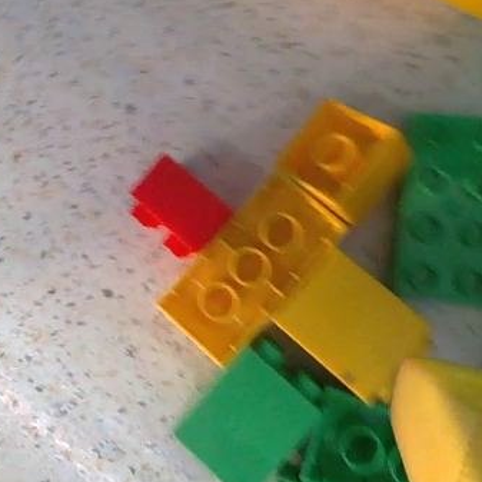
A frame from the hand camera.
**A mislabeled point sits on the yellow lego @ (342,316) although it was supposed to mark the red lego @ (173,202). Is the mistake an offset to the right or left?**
right

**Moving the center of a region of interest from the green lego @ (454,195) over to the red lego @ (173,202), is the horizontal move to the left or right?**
left

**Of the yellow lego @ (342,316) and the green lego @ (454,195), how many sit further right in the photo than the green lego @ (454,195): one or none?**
none

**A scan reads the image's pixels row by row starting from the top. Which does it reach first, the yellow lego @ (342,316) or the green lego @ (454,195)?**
the green lego

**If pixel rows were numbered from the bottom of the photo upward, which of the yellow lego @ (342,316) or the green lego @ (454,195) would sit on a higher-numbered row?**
the green lego

